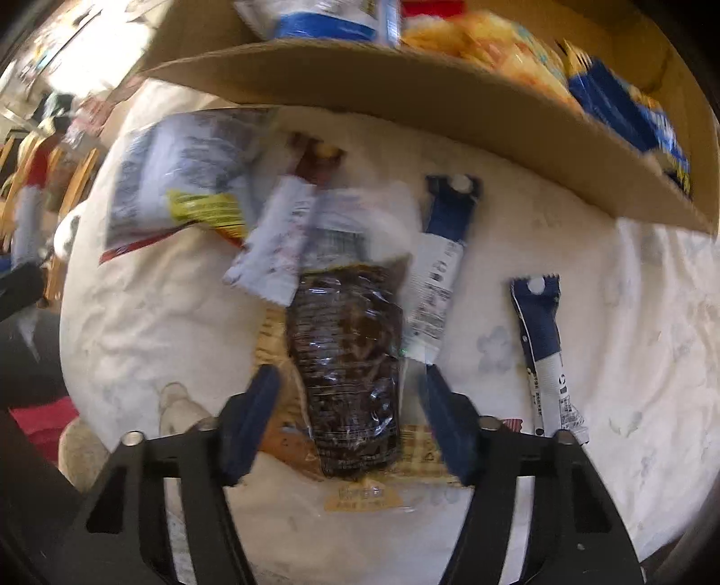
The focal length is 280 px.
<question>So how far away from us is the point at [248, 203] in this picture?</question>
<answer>about 12.2 centimetres</answer>
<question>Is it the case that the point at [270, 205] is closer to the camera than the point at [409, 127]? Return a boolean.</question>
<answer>true</answer>
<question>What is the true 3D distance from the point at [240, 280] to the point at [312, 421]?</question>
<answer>about 6.3 centimetres</answer>
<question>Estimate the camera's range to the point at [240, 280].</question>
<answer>about 10.4 centimetres</answer>
